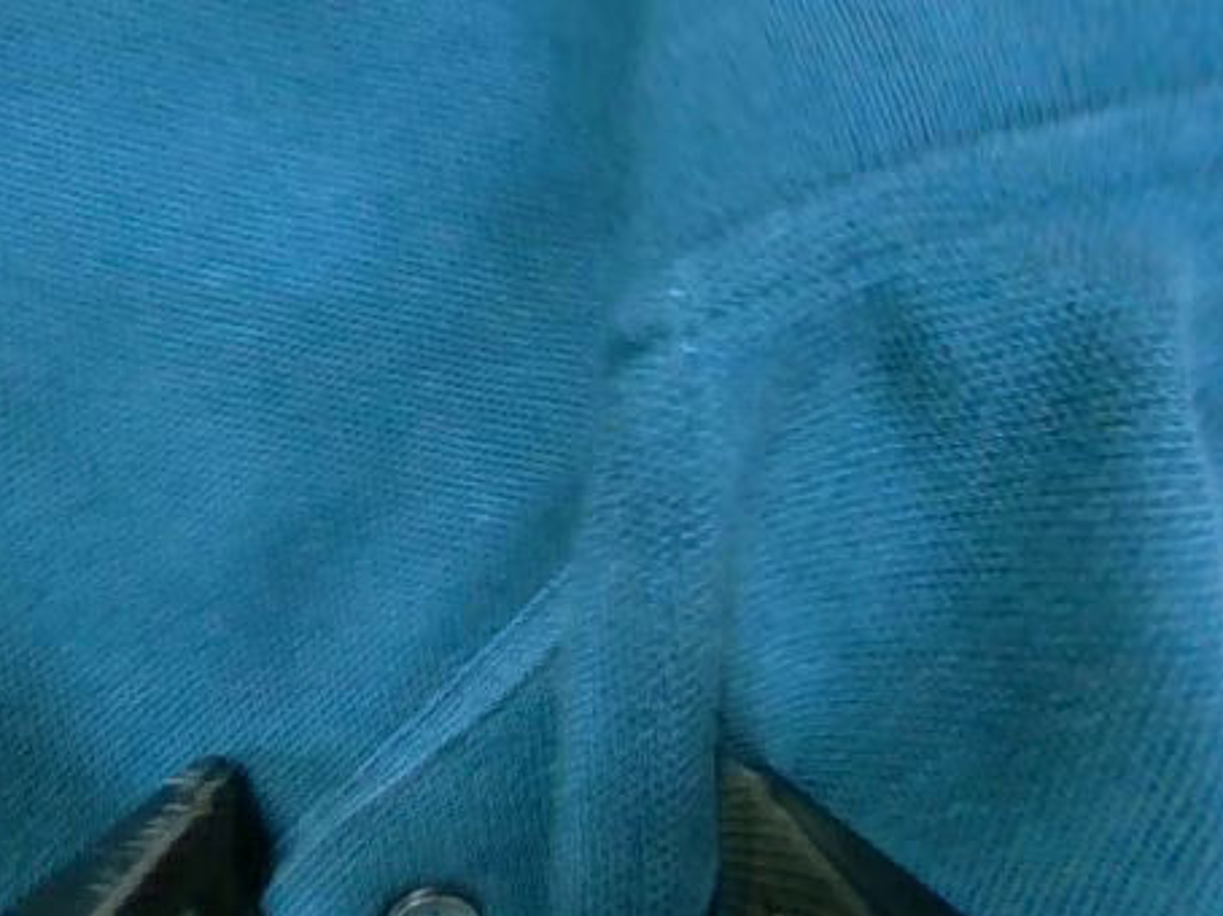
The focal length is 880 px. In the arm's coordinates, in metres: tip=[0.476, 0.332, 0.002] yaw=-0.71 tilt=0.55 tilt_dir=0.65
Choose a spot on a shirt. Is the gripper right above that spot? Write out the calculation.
Shirt: at (187, 324)
Going straight down, the gripper lands at: (496, 803)
Offset right in the image ≈ -0.036 m
Offset up in the image ≈ 0.055 m
Image right, in the arm's axes = (cos(yaw), sin(yaw)) = (cos(-0.71), sin(-0.71)) = (0.758, -0.652)
Image up, in the arm's axes = (-sin(yaw), cos(yaw)) = (0.652, 0.758)
Move = offset right × image right + offset up × image up = -0.036 × (0.758, -0.652) + 0.055 × (0.652, 0.758) = (0.009, 0.065) m
Goal = tip + move = (0.476, 0.332) + (0.009, 0.065) = (0.485, 0.397) m
Length of the move = √(0.009² + 0.065²) = 0.066 m
Lined up (within 0.02 m)? 0.066 ≥ 0.02, so no
